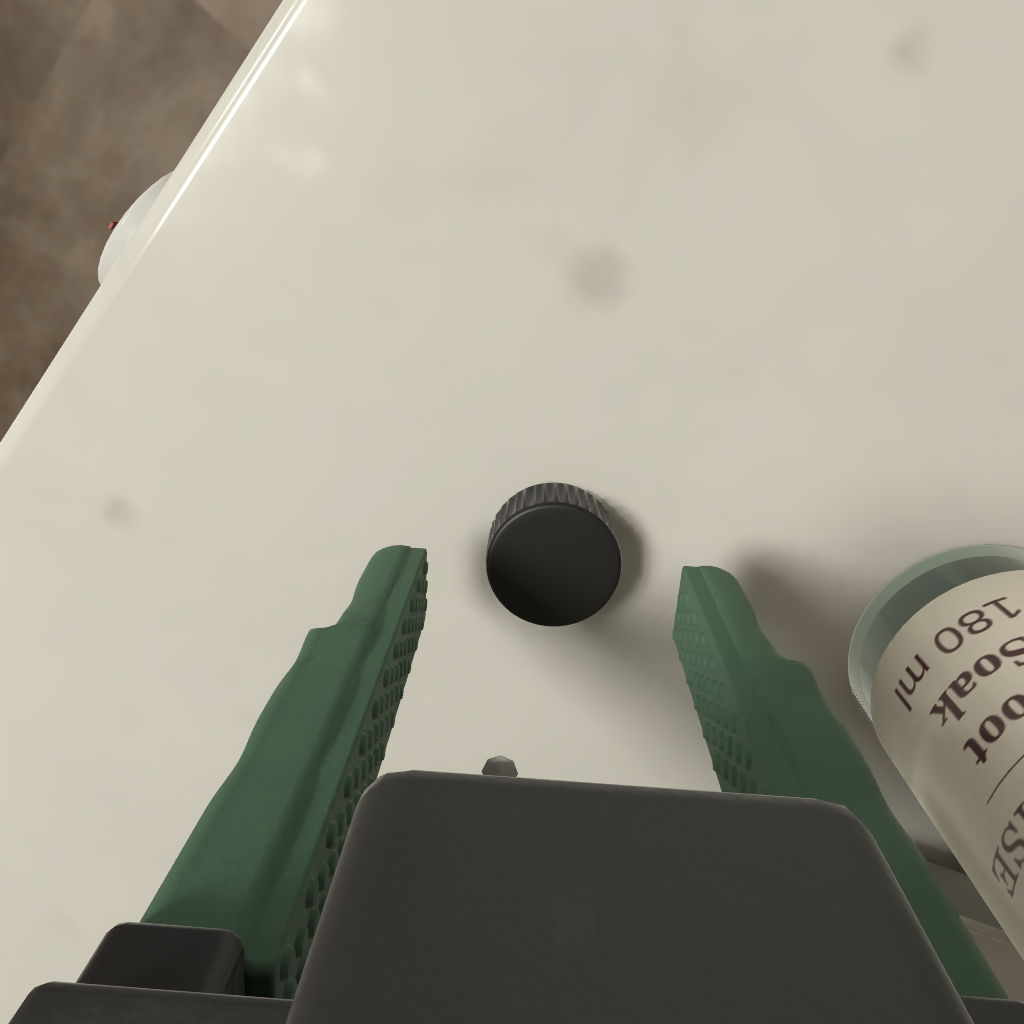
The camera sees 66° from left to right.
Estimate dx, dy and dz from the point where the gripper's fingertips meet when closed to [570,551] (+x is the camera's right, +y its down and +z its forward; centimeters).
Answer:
(0.5, -0.8, 1.4)

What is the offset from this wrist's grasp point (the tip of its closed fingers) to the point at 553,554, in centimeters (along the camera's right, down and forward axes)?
(0.1, -0.7, 1.5)

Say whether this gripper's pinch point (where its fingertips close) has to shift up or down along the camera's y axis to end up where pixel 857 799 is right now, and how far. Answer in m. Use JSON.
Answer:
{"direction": "down", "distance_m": 0.018}

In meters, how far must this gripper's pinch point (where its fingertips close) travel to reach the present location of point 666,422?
0.051

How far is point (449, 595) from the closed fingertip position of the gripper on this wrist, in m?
0.045

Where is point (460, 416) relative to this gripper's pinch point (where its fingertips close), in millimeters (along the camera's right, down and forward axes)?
(-21, -40, 21)

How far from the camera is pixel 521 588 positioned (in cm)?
18.5

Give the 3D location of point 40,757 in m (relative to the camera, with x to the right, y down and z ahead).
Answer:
(-0.136, 0.071, 0.226)

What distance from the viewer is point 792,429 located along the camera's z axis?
186mm

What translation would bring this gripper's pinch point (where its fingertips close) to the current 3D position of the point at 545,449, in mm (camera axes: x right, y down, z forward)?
(0, -32, 23)

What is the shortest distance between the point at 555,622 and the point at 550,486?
3.3 centimetres

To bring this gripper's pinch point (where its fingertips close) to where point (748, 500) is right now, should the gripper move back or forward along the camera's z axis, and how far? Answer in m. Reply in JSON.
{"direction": "forward", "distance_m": 0.025}

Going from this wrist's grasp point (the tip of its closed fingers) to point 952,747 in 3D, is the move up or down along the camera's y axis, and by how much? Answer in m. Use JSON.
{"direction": "down", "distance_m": 0.028}

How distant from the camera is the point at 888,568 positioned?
19.8cm

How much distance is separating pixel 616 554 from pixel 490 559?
2.9cm

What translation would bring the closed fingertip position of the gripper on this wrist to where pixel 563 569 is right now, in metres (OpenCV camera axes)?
(0.004, -0.004, 0.016)

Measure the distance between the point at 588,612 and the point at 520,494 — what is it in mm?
33

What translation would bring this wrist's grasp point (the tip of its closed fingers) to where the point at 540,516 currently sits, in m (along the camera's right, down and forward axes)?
(-0.002, -0.016, 0.011)

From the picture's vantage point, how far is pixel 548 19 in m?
0.160

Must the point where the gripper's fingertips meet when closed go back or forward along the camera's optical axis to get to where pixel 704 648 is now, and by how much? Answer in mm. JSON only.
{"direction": "back", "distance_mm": 28}
